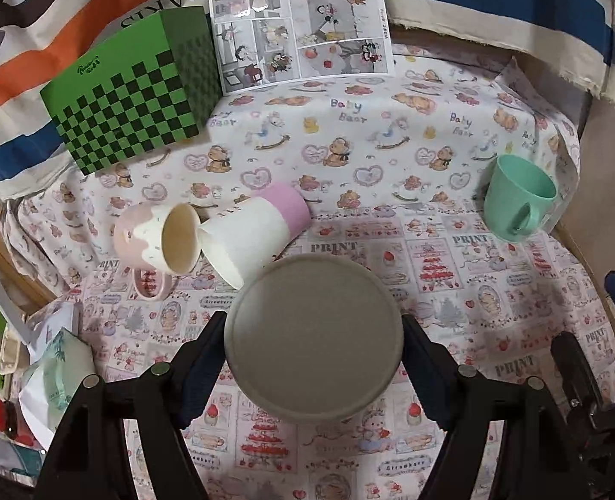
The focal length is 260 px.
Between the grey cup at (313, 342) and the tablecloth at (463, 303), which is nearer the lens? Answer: grey cup
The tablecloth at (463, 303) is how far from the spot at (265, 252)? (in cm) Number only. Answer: 21
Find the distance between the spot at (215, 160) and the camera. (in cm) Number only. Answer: 27
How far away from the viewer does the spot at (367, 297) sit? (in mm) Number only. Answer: 104
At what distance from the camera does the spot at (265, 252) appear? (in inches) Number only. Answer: 10
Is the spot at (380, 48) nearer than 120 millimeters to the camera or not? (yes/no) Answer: No
